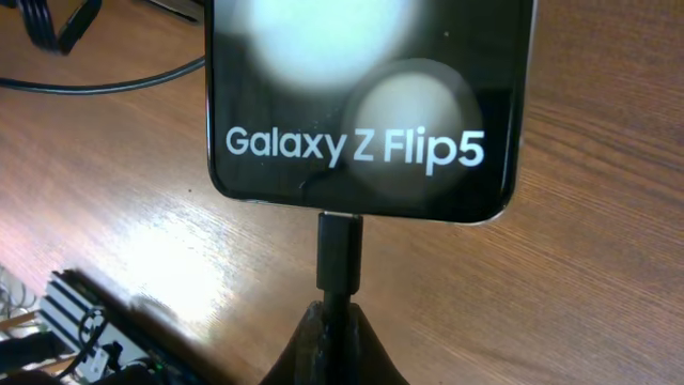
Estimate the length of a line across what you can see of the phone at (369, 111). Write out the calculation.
Physical span ≈ 7.0 cm
Edge pixels: (207, 111), (522, 111)
Span in pixels = 522 - 207 = 315 px
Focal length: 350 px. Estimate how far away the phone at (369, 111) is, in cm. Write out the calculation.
Depth = focal length × physical span / span in pixels = 350 × 7.0 / 315 = 7.8 cm
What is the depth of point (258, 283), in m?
0.344
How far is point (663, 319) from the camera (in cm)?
23.4
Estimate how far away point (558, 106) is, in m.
0.266
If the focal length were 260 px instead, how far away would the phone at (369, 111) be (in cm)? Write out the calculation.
Depth = focal length × physical span / span in pixels = 260 × 7.0 / 315 = 5.8 cm
